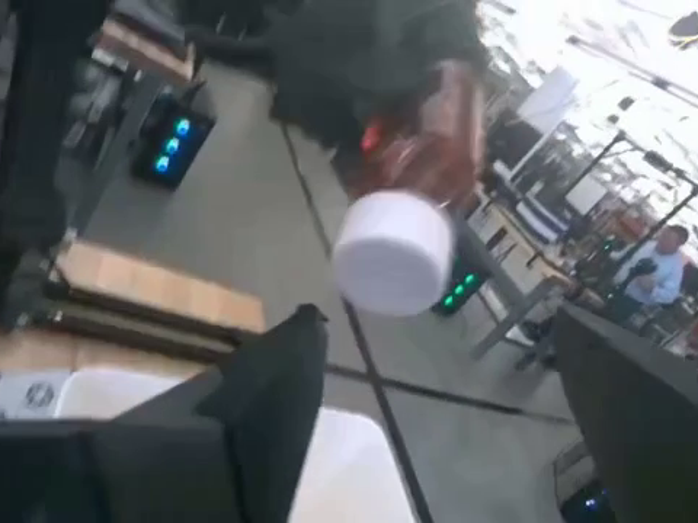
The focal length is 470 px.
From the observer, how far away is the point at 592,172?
3.57 m

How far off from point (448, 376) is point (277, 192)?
1.72 metres

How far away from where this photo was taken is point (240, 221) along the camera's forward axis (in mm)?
2836

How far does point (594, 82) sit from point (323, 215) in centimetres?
230.5

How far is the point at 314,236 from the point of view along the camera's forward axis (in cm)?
326.5

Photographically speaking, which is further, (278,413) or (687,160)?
(687,160)

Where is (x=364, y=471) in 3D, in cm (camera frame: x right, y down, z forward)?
(1.7, 22.0, 49.6)

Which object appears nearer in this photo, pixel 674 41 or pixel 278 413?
pixel 278 413

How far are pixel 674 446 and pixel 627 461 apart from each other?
0.01 m

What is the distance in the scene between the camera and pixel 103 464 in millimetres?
45

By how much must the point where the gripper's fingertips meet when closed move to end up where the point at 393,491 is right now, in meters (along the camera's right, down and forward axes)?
(0.024, 0.209, 0.357)

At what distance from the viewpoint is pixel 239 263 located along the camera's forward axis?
2529mm

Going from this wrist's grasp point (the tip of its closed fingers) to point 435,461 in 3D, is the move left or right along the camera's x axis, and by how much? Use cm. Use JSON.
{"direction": "right", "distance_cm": 38.8}

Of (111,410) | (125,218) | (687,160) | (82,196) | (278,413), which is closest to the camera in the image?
(278,413)

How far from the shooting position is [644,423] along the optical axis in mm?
69

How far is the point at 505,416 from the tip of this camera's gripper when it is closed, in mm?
3007

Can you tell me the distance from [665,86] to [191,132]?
116.66 inches

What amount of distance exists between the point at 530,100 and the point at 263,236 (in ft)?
8.12

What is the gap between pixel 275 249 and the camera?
2833mm

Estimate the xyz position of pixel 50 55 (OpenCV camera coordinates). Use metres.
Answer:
(-0.290, -0.201, 0.486)

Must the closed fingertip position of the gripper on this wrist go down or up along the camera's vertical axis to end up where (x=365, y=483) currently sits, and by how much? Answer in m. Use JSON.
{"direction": "down", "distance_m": 0.211}

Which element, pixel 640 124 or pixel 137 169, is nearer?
pixel 137 169

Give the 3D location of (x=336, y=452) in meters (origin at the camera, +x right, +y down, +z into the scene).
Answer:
(-0.012, 0.203, 0.506)

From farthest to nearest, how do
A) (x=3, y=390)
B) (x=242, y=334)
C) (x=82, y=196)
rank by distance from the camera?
(x=82, y=196)
(x=242, y=334)
(x=3, y=390)

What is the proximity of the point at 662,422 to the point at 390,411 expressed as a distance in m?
2.33

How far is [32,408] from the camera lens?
0.55 meters

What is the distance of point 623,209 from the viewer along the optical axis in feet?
11.33
